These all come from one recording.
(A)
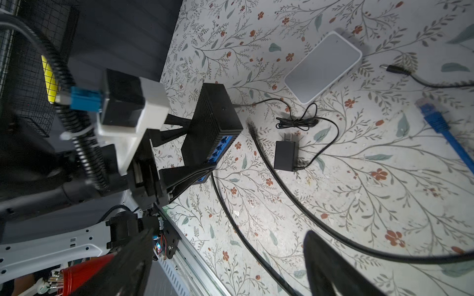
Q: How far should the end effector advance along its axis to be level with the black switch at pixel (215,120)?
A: 4.3 in
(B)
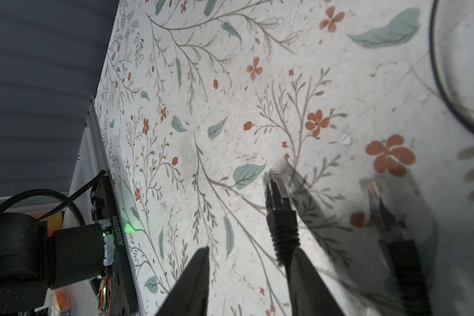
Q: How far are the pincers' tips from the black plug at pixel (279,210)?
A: 1.1 in
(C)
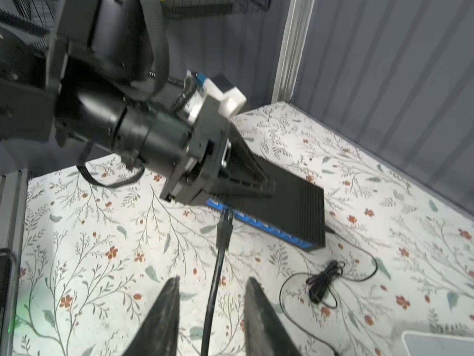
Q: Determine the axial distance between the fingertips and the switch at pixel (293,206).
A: 4.9 in
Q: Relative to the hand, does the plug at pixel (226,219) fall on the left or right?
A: right
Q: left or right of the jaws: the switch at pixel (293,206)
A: right
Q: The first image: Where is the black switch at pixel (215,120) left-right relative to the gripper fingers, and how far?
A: left 0.5 in
